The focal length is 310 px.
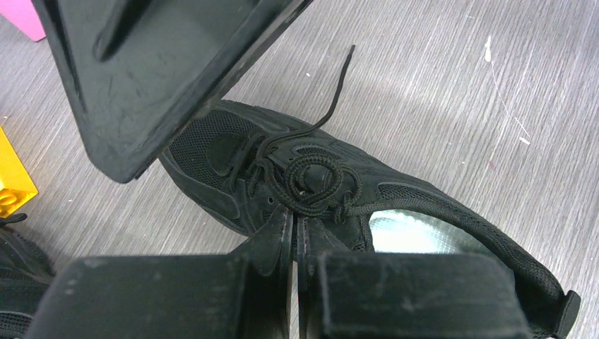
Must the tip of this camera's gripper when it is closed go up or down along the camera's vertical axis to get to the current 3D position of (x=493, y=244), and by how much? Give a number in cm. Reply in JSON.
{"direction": "down", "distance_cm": 2.1}

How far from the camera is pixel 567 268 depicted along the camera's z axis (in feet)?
0.752

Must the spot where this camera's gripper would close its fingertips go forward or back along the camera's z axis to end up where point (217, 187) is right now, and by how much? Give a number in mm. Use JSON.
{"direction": "forward", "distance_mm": 57}

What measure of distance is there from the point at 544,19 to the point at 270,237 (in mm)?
335

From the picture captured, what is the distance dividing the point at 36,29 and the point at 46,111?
0.298ft

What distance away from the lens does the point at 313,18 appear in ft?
0.987

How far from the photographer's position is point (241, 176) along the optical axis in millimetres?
197

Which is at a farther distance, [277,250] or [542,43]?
[542,43]

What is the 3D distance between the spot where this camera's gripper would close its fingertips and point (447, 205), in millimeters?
87

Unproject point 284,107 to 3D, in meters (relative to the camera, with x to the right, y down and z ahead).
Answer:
(-0.014, -0.058, 0.282)

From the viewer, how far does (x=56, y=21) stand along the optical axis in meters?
0.067

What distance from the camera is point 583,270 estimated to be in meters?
0.228

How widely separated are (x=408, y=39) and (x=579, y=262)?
0.752ft

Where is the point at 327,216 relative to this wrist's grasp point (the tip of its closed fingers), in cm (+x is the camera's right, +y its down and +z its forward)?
(1.8, 0.5, 0.8)

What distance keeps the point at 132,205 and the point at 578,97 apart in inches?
15.80

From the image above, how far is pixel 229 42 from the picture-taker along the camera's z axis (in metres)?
0.062

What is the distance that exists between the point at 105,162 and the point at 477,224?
0.173 m

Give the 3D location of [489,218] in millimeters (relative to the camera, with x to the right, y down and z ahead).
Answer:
(152, 39, 243)

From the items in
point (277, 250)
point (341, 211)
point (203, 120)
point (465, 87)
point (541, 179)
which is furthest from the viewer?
point (465, 87)

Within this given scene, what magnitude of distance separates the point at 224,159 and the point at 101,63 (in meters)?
0.133

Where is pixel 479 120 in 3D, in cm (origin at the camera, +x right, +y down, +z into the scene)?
(15.5, -4.3, 26.2)

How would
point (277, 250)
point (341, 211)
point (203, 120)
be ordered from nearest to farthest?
point (277, 250)
point (341, 211)
point (203, 120)

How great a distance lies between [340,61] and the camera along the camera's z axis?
0.943ft

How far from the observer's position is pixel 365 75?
282 mm

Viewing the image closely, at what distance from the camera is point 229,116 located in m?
0.219

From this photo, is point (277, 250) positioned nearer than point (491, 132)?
Yes

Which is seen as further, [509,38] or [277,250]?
[509,38]
